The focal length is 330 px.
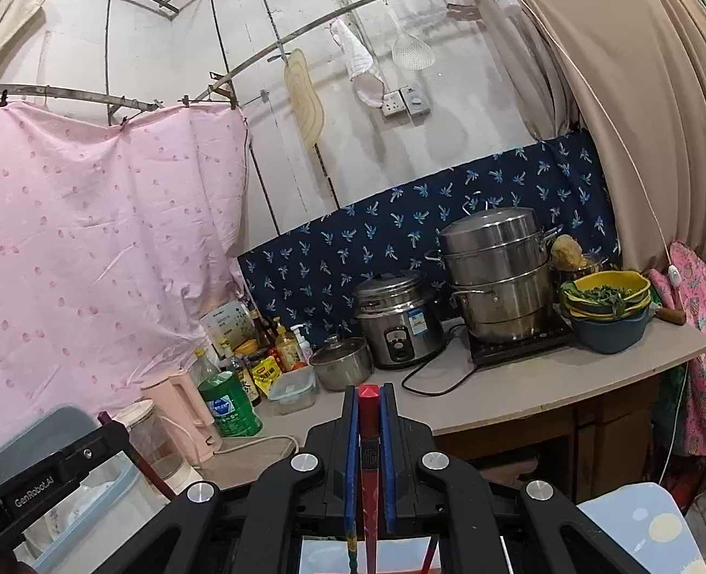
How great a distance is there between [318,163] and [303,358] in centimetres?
75.7

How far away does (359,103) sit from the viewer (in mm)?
1189

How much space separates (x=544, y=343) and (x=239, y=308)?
112.0 cm

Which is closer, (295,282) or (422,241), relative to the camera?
(422,241)

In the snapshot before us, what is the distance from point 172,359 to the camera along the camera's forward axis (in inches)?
36.59

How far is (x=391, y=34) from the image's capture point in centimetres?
108.1

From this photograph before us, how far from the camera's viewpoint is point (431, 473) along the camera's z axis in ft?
0.229

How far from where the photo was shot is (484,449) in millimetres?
721

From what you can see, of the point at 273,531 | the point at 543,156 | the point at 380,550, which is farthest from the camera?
the point at 543,156

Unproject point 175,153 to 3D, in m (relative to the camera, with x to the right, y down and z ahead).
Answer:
(-0.652, -0.499, 1.038)

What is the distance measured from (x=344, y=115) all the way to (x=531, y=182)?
75.0 cm

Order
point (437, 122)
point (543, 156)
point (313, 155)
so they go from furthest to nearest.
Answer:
point (313, 155)
point (437, 122)
point (543, 156)

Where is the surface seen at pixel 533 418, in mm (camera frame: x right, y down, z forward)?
(434, 311, 678)

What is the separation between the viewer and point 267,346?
1.200 meters

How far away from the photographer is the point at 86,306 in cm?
66.5

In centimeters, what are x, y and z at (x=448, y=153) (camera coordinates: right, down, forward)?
(34.6, -50.3, 115.1)

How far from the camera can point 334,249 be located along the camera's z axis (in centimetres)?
123.2

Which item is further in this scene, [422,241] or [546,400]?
[422,241]

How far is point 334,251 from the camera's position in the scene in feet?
4.052

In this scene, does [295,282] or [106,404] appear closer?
[106,404]

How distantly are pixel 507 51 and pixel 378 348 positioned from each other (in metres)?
1.166

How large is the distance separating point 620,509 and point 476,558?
492 mm

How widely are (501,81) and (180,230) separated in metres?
1.311
